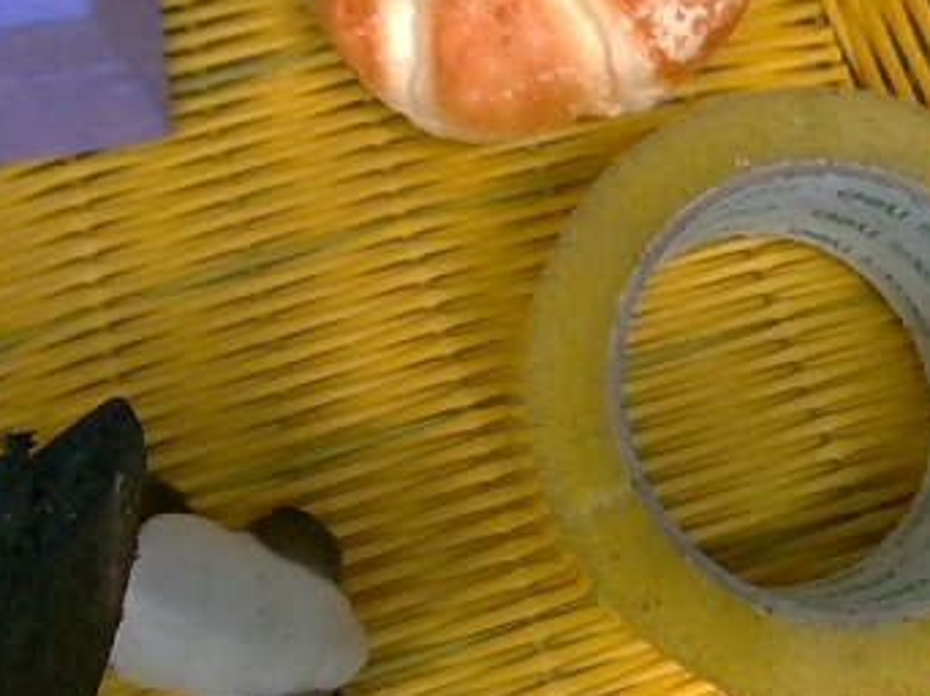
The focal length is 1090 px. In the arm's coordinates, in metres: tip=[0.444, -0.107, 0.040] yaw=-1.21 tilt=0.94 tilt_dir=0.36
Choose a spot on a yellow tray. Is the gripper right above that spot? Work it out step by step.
Yellow tray: at (300, 278)
Going straight down, the gripper lands at: (517, 593)
Error right in the picture ≈ -0.049 m
Error up in the picture ≈ 0.063 m
Picture right, in the arm's axes = (cos(yaw), sin(yaw)) = (cos(-1.21), sin(-1.21)) = (0.353, -0.936)
Picture up, in the arm's axes = (-sin(yaw), cos(yaw)) = (0.936, 0.353)
Move = error right * picture right + error up * picture up = -0.049 * (0.353, -0.936) + 0.063 * (0.936, 0.353) = (0.042, 0.068) m
Target = tip + move = (0.444, -0.107) + (0.042, 0.068) = (0.486, -0.039) m
Distance to move = sqrt(0.042^2 + 0.068^2) = 0.080 m
Lined up (within 0.02 m)? 0.080 >= 0.02, so no
